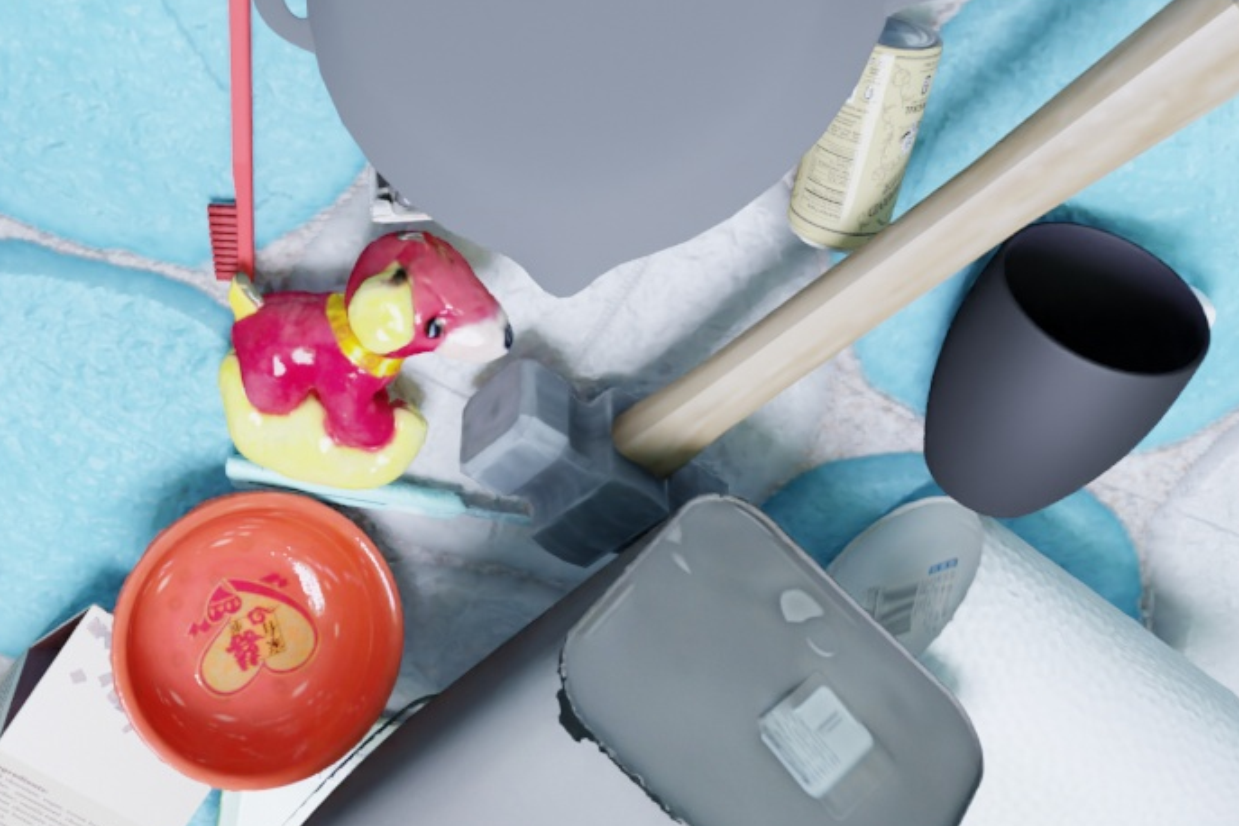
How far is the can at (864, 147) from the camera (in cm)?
60.6
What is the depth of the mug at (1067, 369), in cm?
64.9
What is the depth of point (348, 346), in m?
0.626
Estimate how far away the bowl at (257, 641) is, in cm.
72.6
